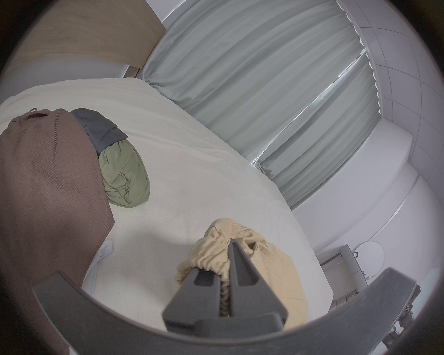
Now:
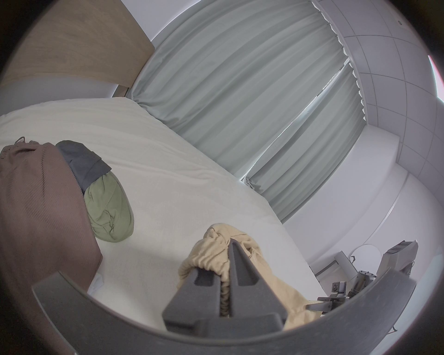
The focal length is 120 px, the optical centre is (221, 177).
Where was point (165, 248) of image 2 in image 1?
[181, 217]
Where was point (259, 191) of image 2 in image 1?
[270, 175]
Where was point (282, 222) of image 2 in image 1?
[291, 209]
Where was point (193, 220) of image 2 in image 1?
[208, 193]
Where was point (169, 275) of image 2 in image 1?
[185, 245]
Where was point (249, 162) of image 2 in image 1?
[262, 146]
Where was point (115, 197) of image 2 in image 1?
[131, 160]
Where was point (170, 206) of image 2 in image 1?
[186, 177]
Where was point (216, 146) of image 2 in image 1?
[228, 127]
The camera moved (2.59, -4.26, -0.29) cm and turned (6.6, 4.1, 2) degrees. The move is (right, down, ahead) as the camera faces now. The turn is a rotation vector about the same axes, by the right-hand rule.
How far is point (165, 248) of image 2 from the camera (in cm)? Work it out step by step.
Same point in image 1: (181, 217)
Lens distortion: too large to triangulate
Estimated depth ≈ 23.0 cm
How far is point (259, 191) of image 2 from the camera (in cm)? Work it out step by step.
Same point in image 1: (270, 175)
Lens distortion: small
With the camera's turn undone = (270, 175) rotated by (-6.6, -4.1, -2) degrees = (261, 187)
Disparity in y = 187 - 191 = -4 px, too small to triangulate
Estimated depth ≈ 153.5 cm
